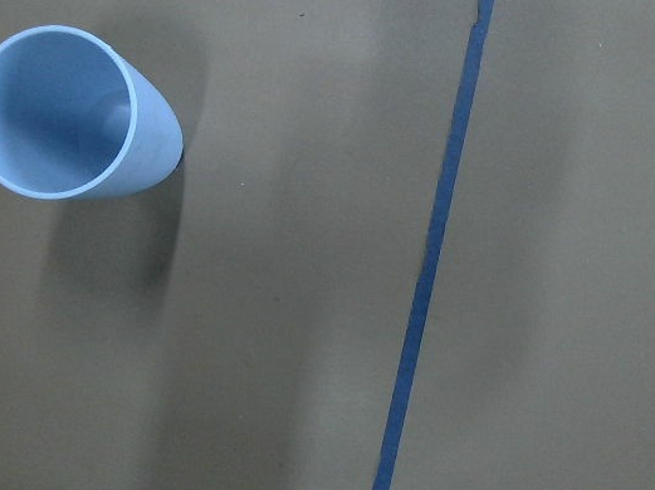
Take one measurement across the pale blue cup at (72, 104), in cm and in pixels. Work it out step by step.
Actual size ~ 7.7 cm
Edges: (70, 28), (76, 198)
Size in the image = sqrt((76 - 70)**2 + (198 - 28)**2) = 170 px
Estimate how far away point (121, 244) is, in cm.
36.3
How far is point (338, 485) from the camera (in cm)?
35.0
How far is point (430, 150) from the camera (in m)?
0.354
